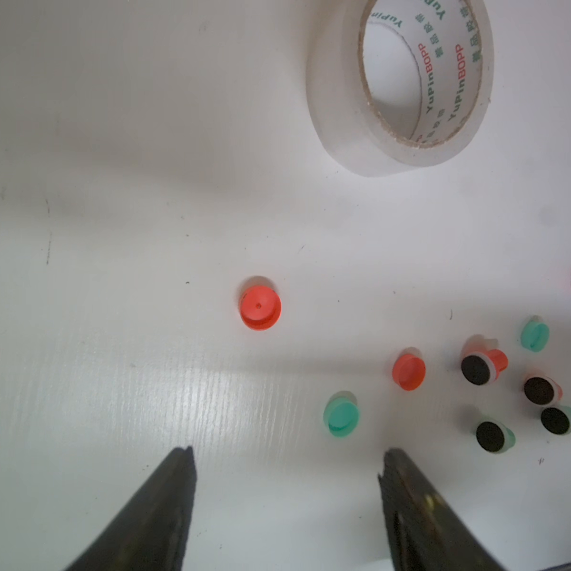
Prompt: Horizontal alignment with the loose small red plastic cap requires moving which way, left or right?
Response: Left.

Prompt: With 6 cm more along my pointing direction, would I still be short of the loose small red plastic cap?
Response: Yep.

